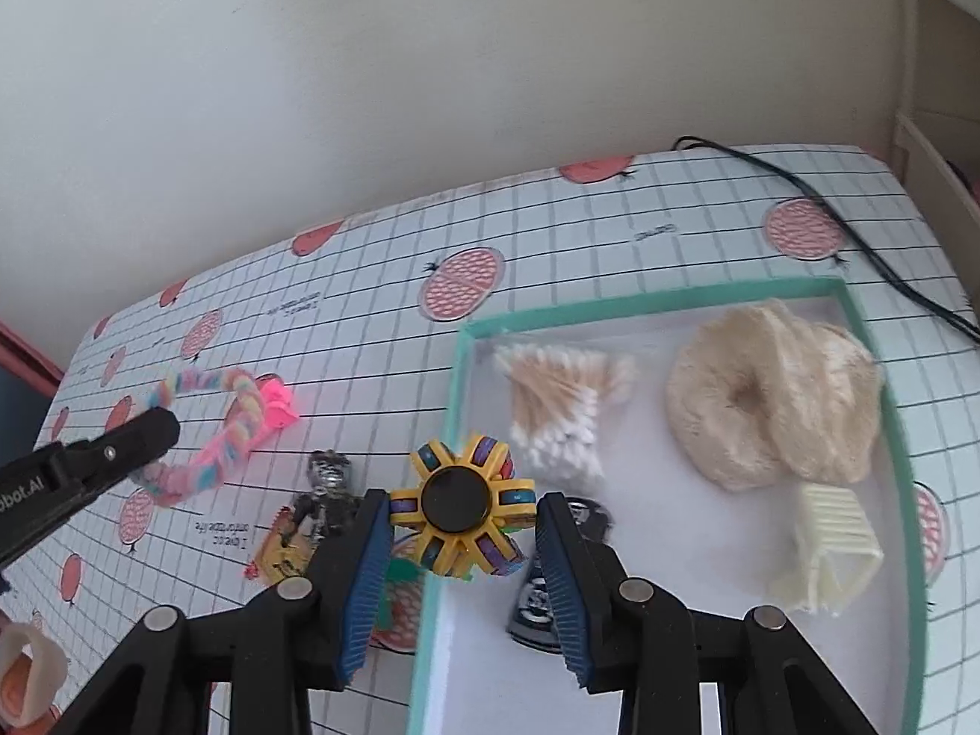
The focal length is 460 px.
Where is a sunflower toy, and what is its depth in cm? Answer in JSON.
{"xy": [470, 497], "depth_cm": 11.3}
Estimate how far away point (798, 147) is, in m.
0.252
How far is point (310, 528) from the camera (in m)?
0.224
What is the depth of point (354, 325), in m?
0.356
